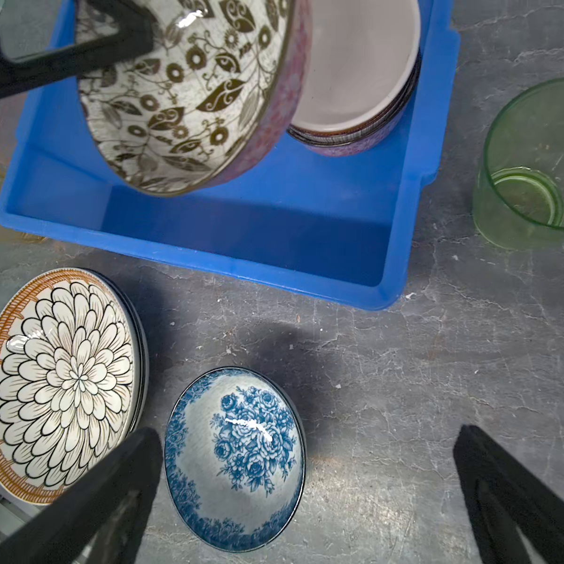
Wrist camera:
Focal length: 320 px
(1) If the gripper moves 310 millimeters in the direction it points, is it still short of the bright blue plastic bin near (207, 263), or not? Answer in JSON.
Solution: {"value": false}
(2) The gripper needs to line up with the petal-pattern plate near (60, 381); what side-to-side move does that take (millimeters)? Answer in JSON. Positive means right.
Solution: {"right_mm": -263}
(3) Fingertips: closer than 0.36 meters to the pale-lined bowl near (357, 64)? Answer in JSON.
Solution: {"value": true}
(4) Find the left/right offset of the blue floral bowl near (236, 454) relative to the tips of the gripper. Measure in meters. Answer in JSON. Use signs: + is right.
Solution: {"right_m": -0.06}
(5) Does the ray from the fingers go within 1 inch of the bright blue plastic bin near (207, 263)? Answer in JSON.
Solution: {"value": false}
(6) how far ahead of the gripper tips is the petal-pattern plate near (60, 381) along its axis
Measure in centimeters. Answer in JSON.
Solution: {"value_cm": 19}
